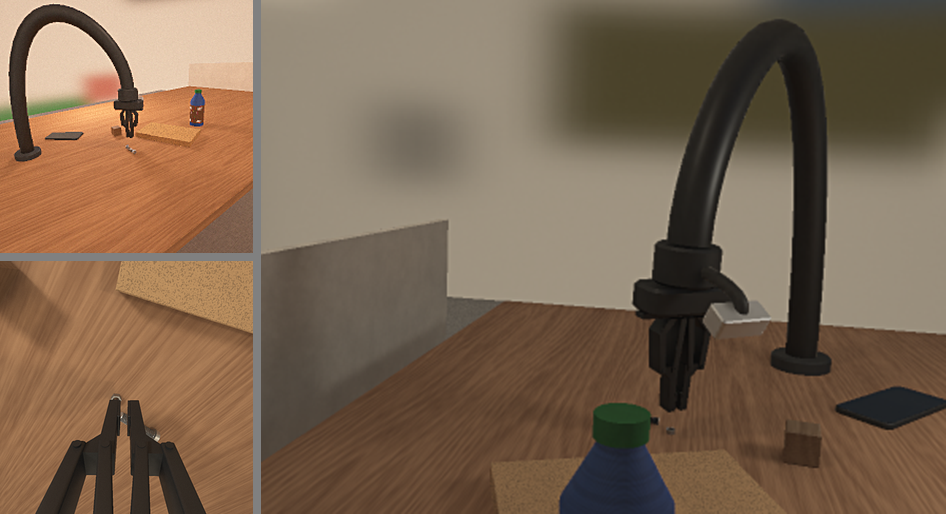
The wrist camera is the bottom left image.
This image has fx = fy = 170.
Question: Estimate the distance between the camera and the bolt near (149, 432). (in centimeters)
Answer: 18.5 cm

Question: what depth is the nut near (116, 395) at
(in centimeters)
Answer: 16.7 cm

Question: The spot at pixel (159, 325) or the spot at pixel (122, 483), which one's closer?
Answer: The spot at pixel (159, 325)

Question: Please report the distance between the lens and the spot at pixel (10, 504). (in centimeters)
Answer: 29.6 cm

Question: What depth would a depth sensor at the camera report for the spot at pixel (94, 272) in centimeters?
Answer: 11.7 cm

Question: Give the 3D distance separating the nut near (116, 395) and the bolt near (149, 432). (in centimeters)
Answer: 5.8 cm

Question: Is the spot at pixel (210, 358) in excess of 20 cm from the lens?
Answer: No

